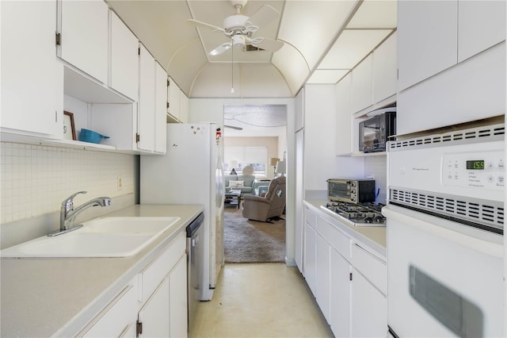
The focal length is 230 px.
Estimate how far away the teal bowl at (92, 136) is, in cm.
139.8
